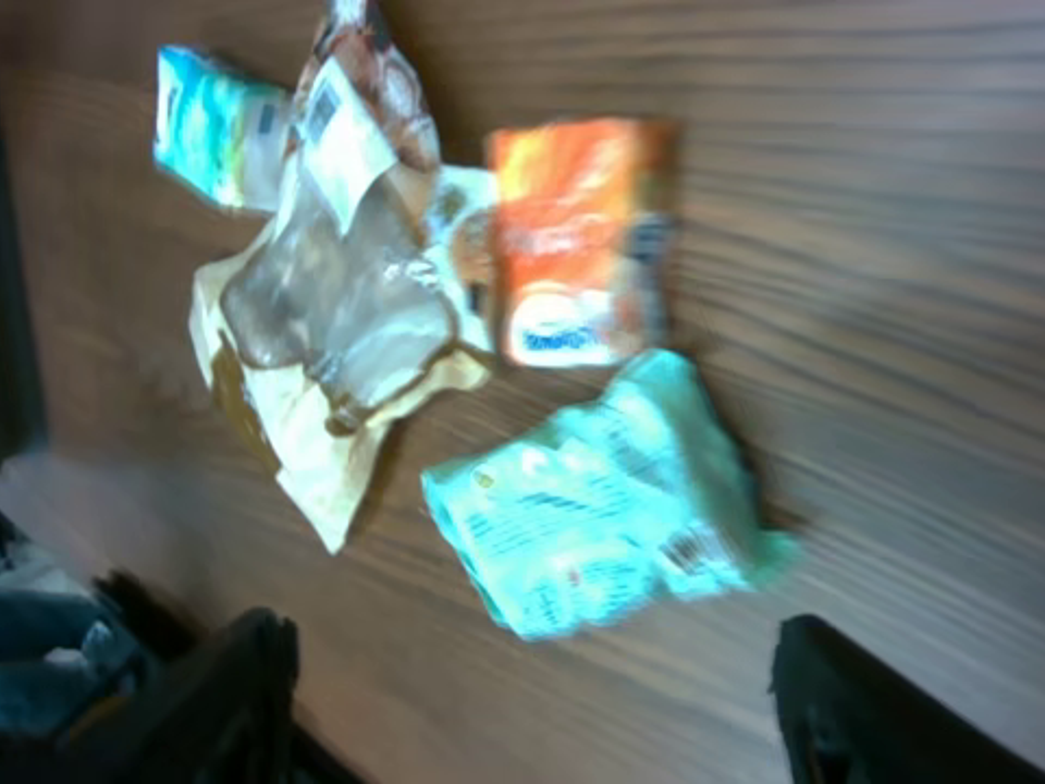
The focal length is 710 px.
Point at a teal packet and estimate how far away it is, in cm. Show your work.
Location: (593, 519)
Edges: (552, 417), (650, 599)
Apparent size = sqrt((650 - 552)^2 + (599 - 417)^2) = 207 px
Physical size: about 7.0 cm
Depth = focal length * physical size / apparent size = 710 * 7.0 / 207 = 24.0 cm
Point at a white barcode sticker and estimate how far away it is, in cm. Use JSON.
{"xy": [351, 155], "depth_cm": 24.9}
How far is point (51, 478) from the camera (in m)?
0.60
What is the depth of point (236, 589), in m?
0.45
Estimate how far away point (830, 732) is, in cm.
8.0
